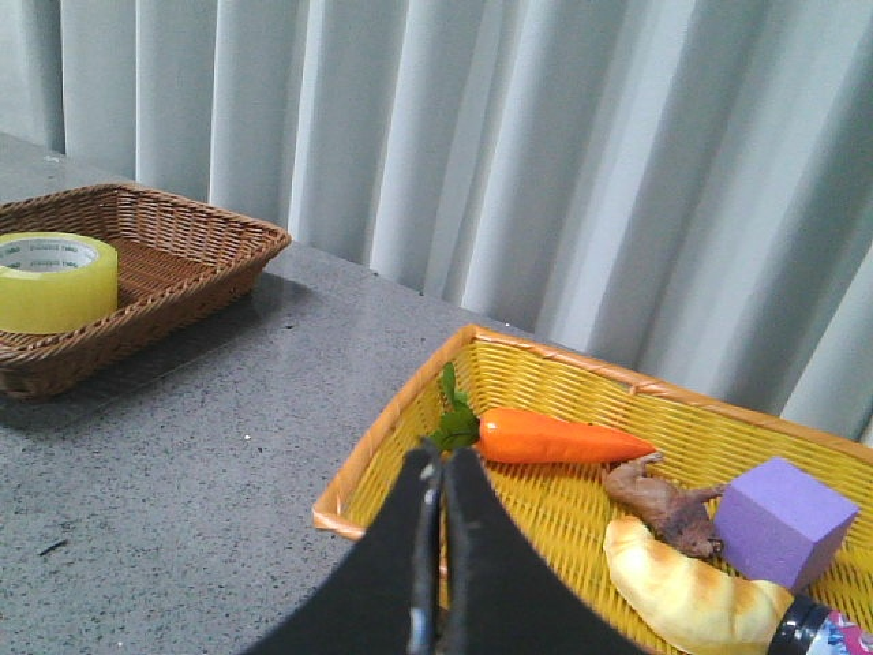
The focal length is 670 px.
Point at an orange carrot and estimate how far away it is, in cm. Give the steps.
Position in the image: (513, 435)
Opposite edges: (479, 432), (652, 451)
Span in pixels = sqrt((652 - 479)^2 + (451 - 432)^2) = 174 px
True span: about 13.7 cm
Distance = focal length * true span / span in pixels = 670 * 13.7 / 174 = 52.8 cm
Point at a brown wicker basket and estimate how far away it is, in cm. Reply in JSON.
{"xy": [193, 255], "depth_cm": 73.2}
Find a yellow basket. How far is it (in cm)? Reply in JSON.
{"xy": [711, 440], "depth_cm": 53.1}
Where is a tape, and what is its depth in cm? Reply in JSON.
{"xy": [59, 276], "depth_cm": 53.6}
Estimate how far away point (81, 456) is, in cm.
45.0
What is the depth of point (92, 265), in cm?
56.1
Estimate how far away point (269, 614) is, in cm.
36.7
